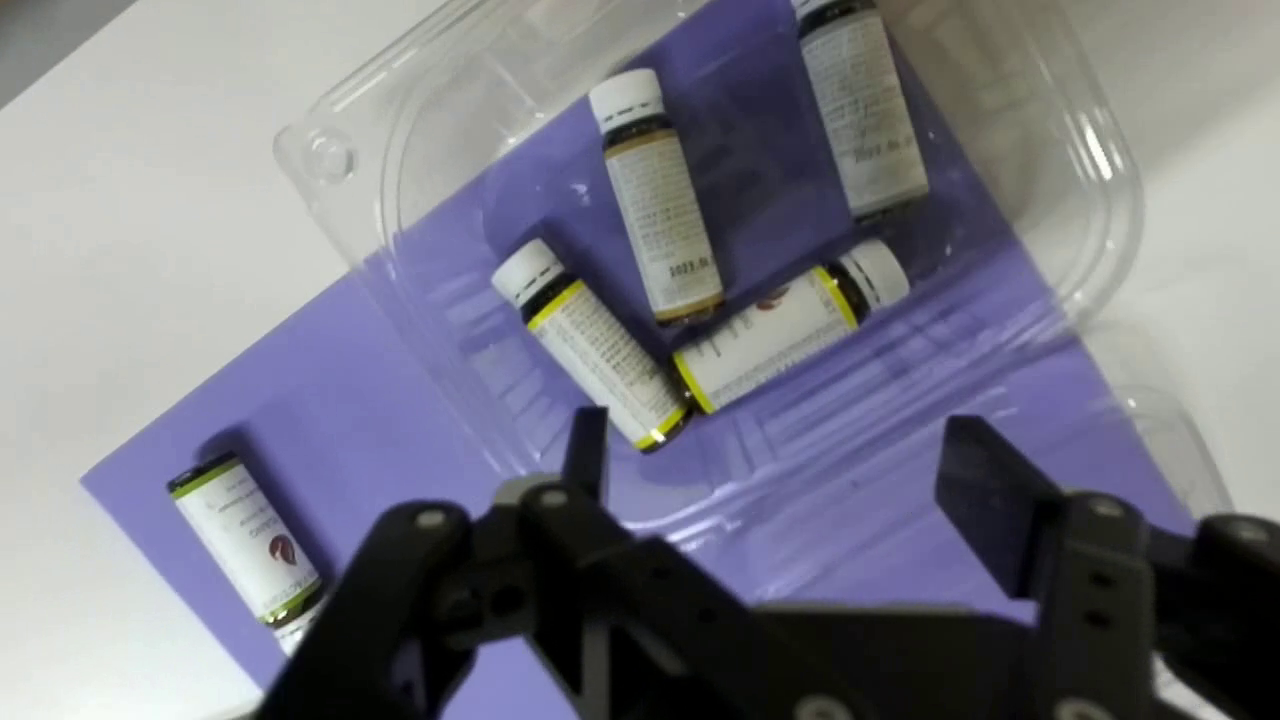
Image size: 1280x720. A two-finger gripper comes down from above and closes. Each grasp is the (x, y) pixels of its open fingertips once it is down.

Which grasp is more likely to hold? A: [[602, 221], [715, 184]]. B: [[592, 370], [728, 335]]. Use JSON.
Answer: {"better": "A", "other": "slips"}

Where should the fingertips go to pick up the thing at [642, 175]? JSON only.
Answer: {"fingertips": [[591, 222], [724, 179]]}

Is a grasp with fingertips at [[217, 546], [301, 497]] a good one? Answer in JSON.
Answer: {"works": true}

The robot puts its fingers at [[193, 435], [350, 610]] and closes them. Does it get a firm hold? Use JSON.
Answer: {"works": true}

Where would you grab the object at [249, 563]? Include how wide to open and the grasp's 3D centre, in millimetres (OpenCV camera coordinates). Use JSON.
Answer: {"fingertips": [[202, 436], [326, 631]], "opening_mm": 86, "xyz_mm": [-141, 64, 273]}

